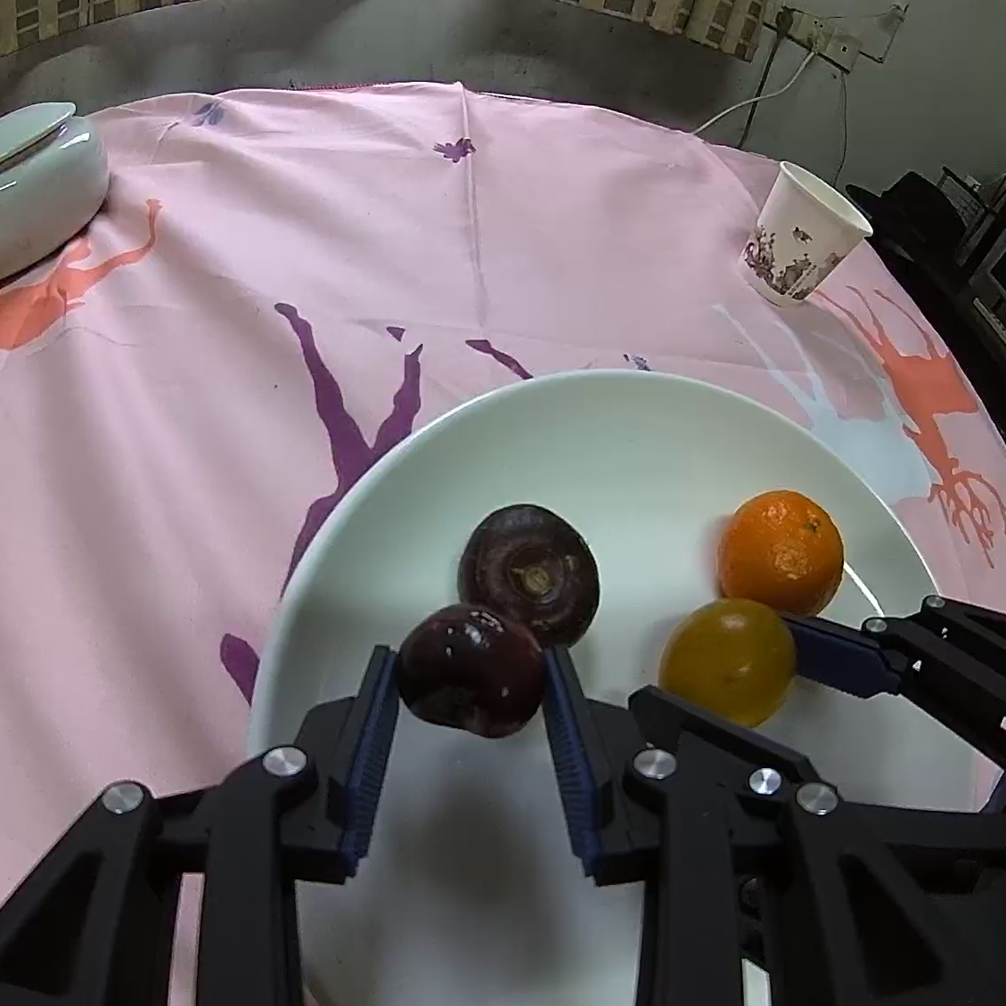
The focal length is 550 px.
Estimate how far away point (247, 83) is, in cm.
65.0
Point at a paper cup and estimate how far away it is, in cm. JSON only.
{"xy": [802, 237], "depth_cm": 25.3}
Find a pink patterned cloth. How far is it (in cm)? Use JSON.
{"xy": [200, 402], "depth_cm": 19.3}
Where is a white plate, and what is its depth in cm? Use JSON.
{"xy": [646, 437], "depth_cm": 18.8}
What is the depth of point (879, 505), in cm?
18.0
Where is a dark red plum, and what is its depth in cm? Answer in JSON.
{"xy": [472, 682], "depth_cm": 10.9}
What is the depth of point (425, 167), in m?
0.303
